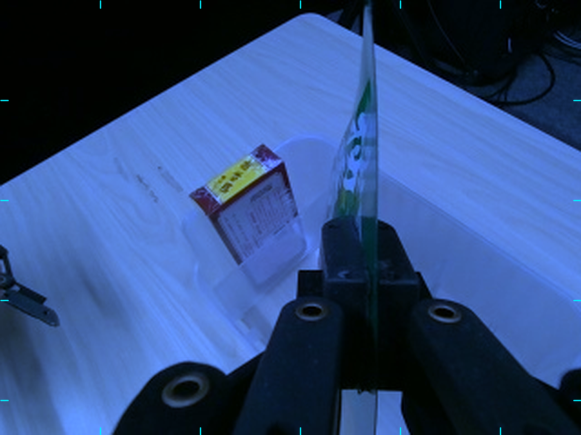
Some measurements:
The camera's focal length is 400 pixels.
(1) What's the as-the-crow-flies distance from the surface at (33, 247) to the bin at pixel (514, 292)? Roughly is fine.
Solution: approximately 44cm
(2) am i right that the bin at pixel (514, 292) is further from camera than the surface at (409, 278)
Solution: yes
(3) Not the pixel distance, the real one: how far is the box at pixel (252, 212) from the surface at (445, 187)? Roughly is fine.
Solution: approximately 20cm
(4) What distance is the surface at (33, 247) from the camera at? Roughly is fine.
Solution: approximately 41cm
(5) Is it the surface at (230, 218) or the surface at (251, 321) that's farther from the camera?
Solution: the surface at (251, 321)
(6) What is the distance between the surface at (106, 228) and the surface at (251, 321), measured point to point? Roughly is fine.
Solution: approximately 19cm
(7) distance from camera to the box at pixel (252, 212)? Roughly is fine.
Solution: approximately 27cm
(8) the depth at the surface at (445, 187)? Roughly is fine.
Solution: approximately 37cm
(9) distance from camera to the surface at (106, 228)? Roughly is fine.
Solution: approximately 41cm
